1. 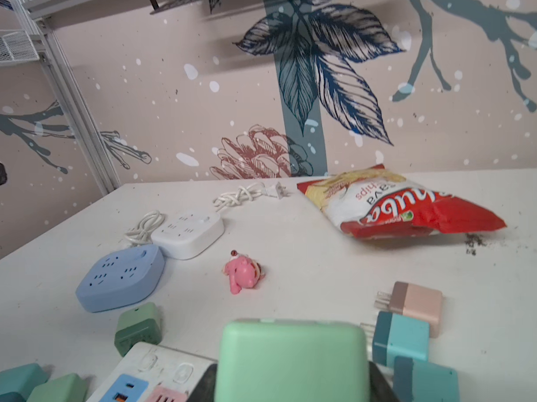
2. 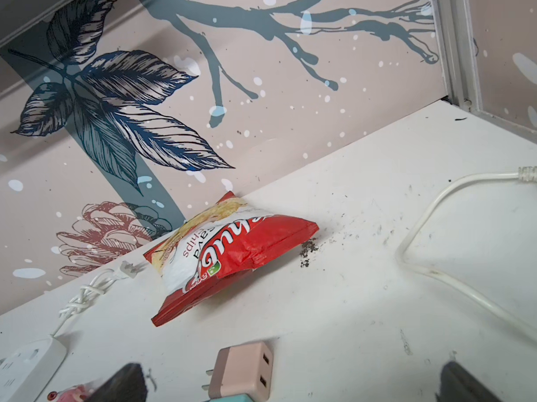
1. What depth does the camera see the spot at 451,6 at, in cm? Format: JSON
{"result_cm": 44.1}
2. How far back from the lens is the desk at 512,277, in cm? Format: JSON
{"result_cm": 21.7}
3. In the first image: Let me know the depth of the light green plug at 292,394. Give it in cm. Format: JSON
{"result_cm": 7.3}
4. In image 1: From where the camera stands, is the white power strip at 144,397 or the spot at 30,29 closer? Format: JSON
{"result": "white power strip at 144,397"}
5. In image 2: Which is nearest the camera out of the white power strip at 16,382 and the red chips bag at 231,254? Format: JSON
{"result": "red chips bag"}
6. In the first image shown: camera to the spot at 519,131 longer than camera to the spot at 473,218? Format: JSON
{"result": true}
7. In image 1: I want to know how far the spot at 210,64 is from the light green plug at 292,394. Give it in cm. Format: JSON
{"result_cm": 69.0}
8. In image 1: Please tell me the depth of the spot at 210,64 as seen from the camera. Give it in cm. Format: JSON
{"result_cm": 66.7}
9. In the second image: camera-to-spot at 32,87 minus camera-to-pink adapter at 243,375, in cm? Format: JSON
{"result_cm": 28.7}
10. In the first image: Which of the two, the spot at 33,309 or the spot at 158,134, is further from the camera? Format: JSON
{"result": "spot at 158,134"}
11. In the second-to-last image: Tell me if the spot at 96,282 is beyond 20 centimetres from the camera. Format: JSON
{"result": true}
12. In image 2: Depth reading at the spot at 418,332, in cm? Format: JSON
{"result_cm": 22.3}
